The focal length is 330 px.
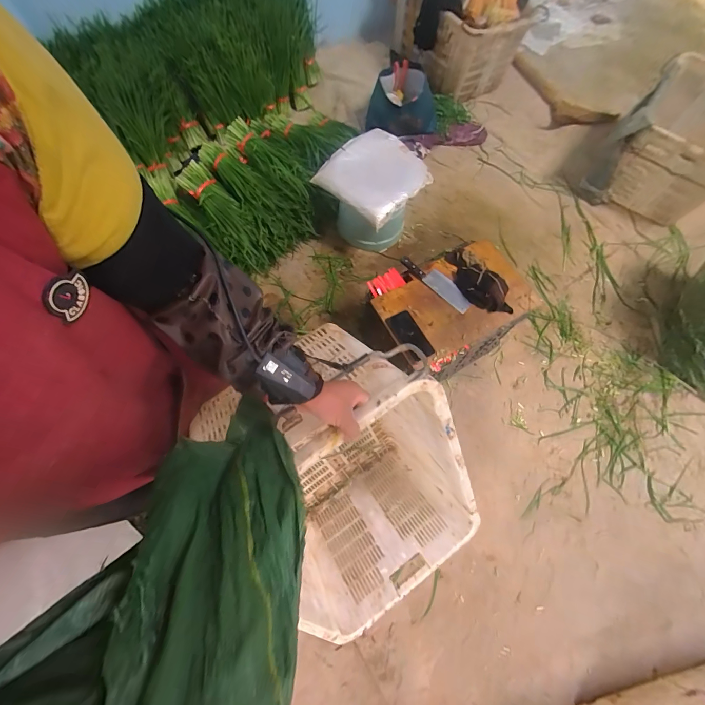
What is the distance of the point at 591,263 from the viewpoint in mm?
1396

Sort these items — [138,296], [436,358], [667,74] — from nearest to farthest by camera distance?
[138,296], [436,358], [667,74]

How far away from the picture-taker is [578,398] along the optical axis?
1213 mm

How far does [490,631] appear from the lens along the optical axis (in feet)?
3.178

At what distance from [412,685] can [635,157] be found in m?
2.008

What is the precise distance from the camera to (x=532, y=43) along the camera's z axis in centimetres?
172.0

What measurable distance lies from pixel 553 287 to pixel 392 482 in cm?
102.5

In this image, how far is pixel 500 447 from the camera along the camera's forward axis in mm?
1152

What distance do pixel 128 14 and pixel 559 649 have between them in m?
2.761

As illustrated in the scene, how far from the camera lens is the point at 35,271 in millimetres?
204

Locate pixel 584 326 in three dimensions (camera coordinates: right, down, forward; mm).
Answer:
(913, -102, 1307)

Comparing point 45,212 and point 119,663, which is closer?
point 45,212

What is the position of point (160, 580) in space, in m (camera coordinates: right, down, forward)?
(-0.162, 0.192, 0.280)

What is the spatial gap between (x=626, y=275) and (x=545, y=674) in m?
1.414

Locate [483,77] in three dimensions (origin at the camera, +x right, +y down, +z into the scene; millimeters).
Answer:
(610, -1283, 1548)

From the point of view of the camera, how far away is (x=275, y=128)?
1.375m

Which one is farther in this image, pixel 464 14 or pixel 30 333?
pixel 464 14

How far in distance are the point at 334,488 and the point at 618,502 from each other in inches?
36.98

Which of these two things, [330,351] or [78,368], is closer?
[78,368]

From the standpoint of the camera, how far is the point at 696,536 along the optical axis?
3.554 ft

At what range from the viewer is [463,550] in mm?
1013

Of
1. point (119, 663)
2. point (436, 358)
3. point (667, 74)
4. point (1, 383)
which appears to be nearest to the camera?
point (1, 383)

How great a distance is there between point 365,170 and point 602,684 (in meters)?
1.721
